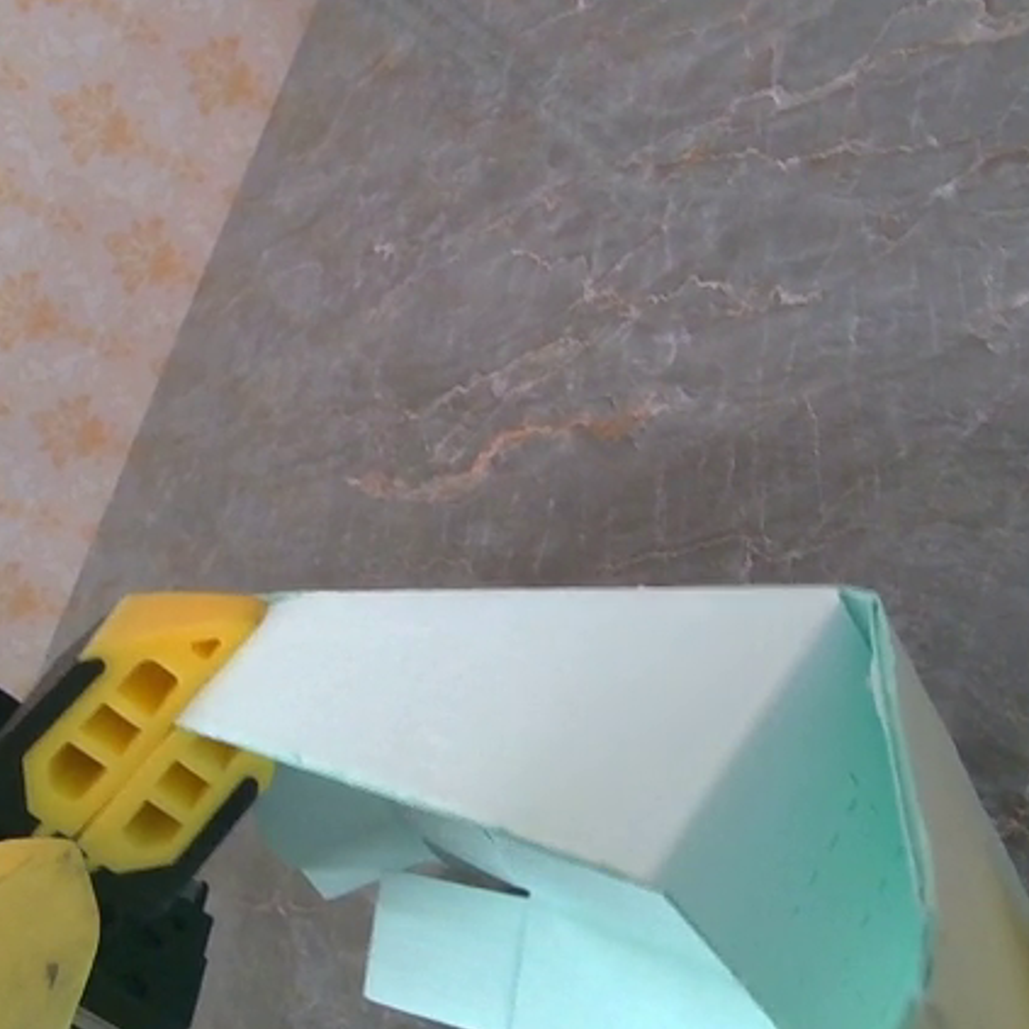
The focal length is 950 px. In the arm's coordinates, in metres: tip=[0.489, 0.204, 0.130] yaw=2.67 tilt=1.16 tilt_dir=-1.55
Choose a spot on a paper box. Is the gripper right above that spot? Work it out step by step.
Paper box: pixel (748, 908)
Spot straight below the gripper: (615, 893)
Offset right in the picture: about 0.006 m
Offset up in the picture: about -0.001 m
Picture right, in the arm's axes = (cos(yaw), sin(yaw)) = (cos(2.67), sin(2.67)) = (-0.891, 0.454)
Picture up, in the arm's axes = (-sin(yaw), cos(yaw)) = (-0.454, -0.891)
Move = offset right * picture right + offset up * picture up = 0.006 * (-0.891, 0.454) + (-0.001) * (-0.454, -0.891) = (-0.005, 0.004) m
Target = tip + move = (0.489, 0.204) + (-0.005, 0.004) = (0.484, 0.208) m
Length of the move = sqrt((-0.005)^2 + 0.004^2) = 0.006 m
Lined up (within 0.02 m)? 0.006 < 0.02, so yes
